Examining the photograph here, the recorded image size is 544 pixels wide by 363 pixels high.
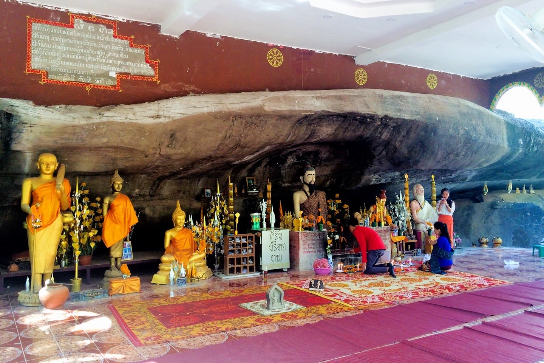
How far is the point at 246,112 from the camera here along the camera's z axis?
22.6ft

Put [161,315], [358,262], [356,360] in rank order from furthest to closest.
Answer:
[358,262] → [161,315] → [356,360]

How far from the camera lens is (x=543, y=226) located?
37.0 ft

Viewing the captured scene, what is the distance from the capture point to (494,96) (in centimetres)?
1083

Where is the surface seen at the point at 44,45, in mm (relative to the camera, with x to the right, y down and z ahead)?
(-3043, -1814, 5980)

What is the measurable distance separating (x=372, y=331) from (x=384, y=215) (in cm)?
495

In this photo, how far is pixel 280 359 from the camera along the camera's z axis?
3.54 m

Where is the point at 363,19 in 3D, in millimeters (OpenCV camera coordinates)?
(1360, -2399, 6602)

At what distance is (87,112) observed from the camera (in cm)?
594

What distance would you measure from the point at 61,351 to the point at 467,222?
10747 mm

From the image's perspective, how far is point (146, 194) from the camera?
789cm

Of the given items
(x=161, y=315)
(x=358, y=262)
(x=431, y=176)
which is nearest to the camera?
(x=161, y=315)

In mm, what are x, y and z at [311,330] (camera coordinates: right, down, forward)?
(381, 1420, 4266)

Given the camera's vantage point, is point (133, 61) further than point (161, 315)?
Yes

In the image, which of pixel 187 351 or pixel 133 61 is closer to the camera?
pixel 187 351

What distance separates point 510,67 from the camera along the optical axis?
32.9ft

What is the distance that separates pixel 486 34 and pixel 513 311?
497 centimetres

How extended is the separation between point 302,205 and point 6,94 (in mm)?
5215

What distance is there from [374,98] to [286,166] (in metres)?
2.38

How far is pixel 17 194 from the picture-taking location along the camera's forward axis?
21.2 ft

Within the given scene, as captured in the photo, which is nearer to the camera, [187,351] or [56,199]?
[187,351]

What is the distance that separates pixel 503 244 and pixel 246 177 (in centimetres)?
700

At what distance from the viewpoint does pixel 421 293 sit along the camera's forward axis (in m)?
5.73
